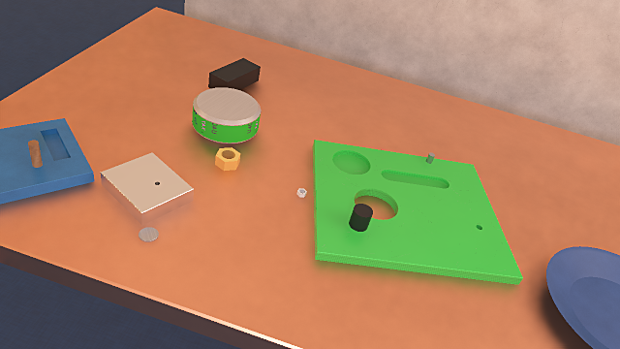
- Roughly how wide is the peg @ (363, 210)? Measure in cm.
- Roughly 2 cm.
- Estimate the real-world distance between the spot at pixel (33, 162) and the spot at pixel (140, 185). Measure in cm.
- Roughly 11 cm.
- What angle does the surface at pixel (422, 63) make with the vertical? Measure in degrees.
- Roughly 0°.
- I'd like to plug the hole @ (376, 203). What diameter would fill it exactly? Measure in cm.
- Roughly 5 cm.
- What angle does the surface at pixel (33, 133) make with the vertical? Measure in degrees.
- Roughly 90°.
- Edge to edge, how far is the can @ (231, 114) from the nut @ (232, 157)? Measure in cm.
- Roughly 2 cm.
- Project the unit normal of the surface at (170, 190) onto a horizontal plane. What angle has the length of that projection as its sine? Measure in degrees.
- Roughly 0°.
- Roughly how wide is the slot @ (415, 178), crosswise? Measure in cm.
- Roughly 2 cm.
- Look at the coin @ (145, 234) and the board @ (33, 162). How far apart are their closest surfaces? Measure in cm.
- Roughly 9 cm.
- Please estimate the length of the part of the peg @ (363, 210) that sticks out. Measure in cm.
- Roughly 2 cm.
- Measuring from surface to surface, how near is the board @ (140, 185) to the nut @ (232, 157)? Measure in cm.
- Roughly 6 cm.
